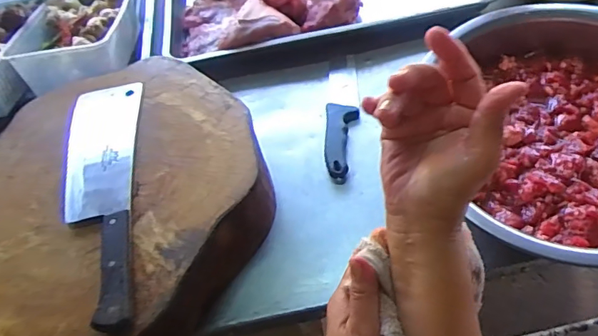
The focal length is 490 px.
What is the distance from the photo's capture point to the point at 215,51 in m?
0.836

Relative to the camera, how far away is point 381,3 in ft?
4.556

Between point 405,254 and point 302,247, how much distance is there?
1.007 feet

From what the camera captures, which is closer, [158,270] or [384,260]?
[384,260]

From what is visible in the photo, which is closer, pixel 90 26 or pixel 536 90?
pixel 536 90

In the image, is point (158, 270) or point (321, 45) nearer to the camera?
point (158, 270)

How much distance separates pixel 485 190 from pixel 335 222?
0.676 ft

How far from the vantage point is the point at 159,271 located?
1.839 feet

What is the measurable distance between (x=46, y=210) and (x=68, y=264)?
85 mm

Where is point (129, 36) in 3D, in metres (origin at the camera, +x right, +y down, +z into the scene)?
(-0.280, -0.223, 0.865)

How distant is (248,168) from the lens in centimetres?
61.9

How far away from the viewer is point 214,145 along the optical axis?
0.644 meters

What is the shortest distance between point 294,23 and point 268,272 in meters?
0.427

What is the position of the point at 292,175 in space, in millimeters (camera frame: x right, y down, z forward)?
(-6, 11, 705)

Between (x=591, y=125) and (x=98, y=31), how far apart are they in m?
0.729

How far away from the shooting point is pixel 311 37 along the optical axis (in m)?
0.844

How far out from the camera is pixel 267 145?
0.727 meters

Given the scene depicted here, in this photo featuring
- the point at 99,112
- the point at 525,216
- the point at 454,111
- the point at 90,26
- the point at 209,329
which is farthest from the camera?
the point at 90,26

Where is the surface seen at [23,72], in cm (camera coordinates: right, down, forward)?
(-39.6, -14.0, 76.8)

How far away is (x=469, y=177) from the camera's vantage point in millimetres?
319

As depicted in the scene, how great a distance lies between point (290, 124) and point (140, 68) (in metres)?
0.236

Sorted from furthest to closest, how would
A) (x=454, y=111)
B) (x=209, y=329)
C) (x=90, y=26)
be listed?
1. (x=90, y=26)
2. (x=209, y=329)
3. (x=454, y=111)

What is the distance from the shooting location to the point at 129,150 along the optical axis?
65.8cm
